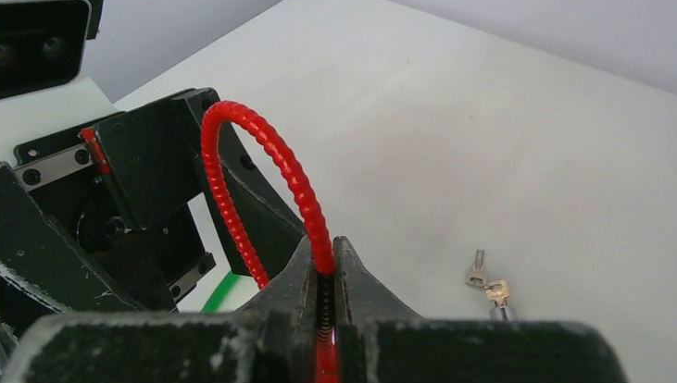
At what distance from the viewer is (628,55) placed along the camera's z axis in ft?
1.71

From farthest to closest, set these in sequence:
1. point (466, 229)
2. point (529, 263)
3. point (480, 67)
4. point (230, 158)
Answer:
point (480, 67) → point (466, 229) → point (529, 263) → point (230, 158)

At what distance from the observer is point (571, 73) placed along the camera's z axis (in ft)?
1.77

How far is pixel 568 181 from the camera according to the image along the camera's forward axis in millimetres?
434

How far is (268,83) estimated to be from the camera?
0.60 metres

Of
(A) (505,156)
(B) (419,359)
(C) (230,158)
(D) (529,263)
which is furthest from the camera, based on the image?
(A) (505,156)

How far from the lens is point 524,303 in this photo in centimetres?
35.7

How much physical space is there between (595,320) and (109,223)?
375 mm

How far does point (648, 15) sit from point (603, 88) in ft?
0.29

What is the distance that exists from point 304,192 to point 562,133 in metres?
0.47

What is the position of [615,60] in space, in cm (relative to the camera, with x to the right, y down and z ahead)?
(36.7, -17.4, 53.7)

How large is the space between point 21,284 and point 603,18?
0.64 meters

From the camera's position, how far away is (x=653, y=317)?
33.9 centimetres

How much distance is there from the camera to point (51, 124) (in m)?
0.15

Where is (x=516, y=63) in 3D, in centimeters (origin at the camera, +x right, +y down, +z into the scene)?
(24.9, -18.0, 56.6)

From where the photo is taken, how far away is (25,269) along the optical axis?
11.4cm

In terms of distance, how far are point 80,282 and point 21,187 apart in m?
0.04

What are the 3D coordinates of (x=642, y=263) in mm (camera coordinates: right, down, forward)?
(279, 66, 370)

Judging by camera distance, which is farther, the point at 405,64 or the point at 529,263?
the point at 405,64

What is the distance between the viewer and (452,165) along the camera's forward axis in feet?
1.52

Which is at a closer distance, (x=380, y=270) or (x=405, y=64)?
(x=380, y=270)

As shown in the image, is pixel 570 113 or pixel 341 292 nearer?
pixel 341 292

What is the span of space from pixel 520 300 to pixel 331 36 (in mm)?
498
